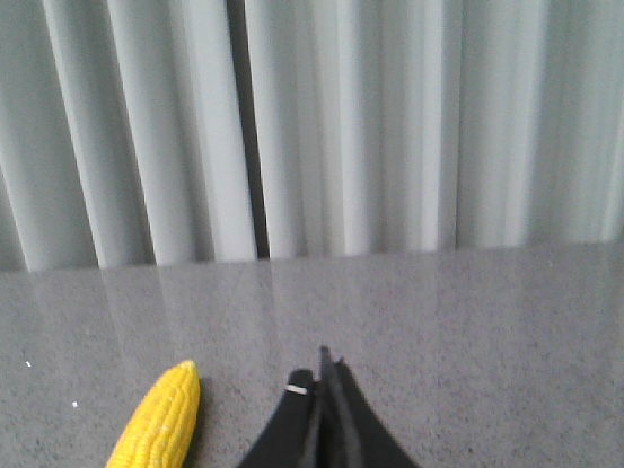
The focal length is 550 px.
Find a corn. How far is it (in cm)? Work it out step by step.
Location: (152, 448)
Edges: (121, 435), (186, 459)
Size in the image = √((186 − 121)² + (459 − 435)²) = 69 px
True size ≈ 5.1 cm
Depth = focal length × true size / size in the image = 550 × 5.1 / 69 = 40.7 cm
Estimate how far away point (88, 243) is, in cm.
85.7
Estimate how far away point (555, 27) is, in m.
0.70
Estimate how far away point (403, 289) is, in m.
0.70
